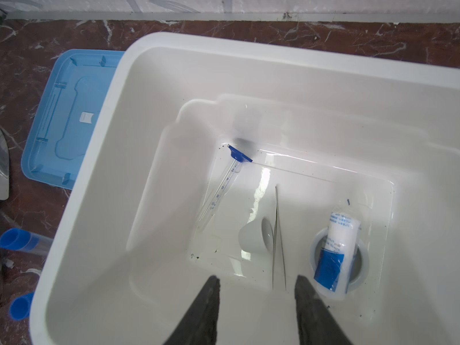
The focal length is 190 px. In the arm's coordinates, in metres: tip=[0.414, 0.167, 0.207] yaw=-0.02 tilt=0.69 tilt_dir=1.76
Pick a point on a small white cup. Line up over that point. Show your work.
Small white cup: pixel (255, 239)
Going straight down, the gripper lands at: (275, 240)
Gap right in the picture ≈ -0.023 m
Gap up in the picture ≈ 0.005 m
Picture right, in the arm's axes = (cos(yaw), sin(yaw)) = (cos(-0.02), sin(-0.02)) = (1.000, -0.020)
Picture up, in the arm's axes = (-sin(yaw), cos(yaw)) = (0.020, 1.000)
Move = gap right × picture right + gap up × picture up = -0.023 × (1.000, -0.020) + 0.005 × (0.020, 1.000) = (-0.023, 0.005) m
New position = tip + move = (0.414, 0.167) + (-0.023, 0.005) = (0.391, 0.172) m
Length of the move = √((-0.023)² + 0.005²) = 0.024 m
Lined up to begin with (within 0.02 m)? 0.024 ≥ 0.02, so no
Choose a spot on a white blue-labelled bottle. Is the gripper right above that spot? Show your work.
White blue-labelled bottle: pixel (336, 247)
Going straight down, the gripper lands at: (275, 240)
Gap right in the picture ≈ 0.068 m
Gap up in the picture ≈ 0.000 m
Picture right, in the arm's axes = (cos(yaw), sin(yaw)) = (cos(-0.02), sin(-0.02)) = (1.000, -0.020)
Picture up, in the arm's axes = (-sin(yaw), cos(yaw)) = (0.020, 1.000)
Move = gap right × picture right + gap up × picture up = 0.068 × (1.000, -0.020) + 0.000 × (0.020, 1.000) = (0.068, -0.001) m
New position = tip + move = (0.414, 0.167) + (0.068, -0.001) = (0.482, 0.166) m
Length of the move = √(0.068² + (-0.001)²) = 0.068 m
Lined up (within 0.02 m)? 0.068 ≥ 0.02, so no
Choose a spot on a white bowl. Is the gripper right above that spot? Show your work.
White bowl: pixel (363, 253)
Going straight down, the gripper lands at: (275, 240)
Gap right in the picture ≈ 0.105 m
Gap up in the picture ≈ -0.009 m
Picture right, in the arm's axes = (cos(yaw), sin(yaw)) = (cos(-0.02), sin(-0.02)) = (1.000, -0.020)
Picture up, in the arm's axes = (-sin(yaw), cos(yaw)) = (0.020, 1.000)
Move = gap right × picture right + gap up × picture up = 0.105 × (1.000, -0.020) + (-0.009) × (0.020, 1.000) = (0.105, -0.011) m
New position = tip + move = (0.414, 0.167) + (0.105, -0.011) = (0.519, 0.156) m
Length of the move = √(0.105² + (-0.011)²) = 0.106 m
Lined up (within 0.02 m)? 0.106 ≥ 0.02, so no
